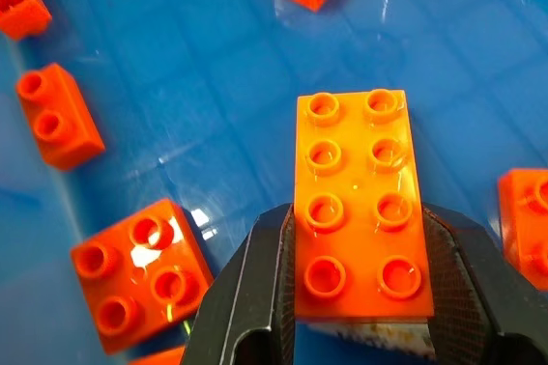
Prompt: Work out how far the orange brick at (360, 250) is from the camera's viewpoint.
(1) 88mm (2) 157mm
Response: 1

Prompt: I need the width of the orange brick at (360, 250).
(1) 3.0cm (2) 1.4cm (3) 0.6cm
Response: 1

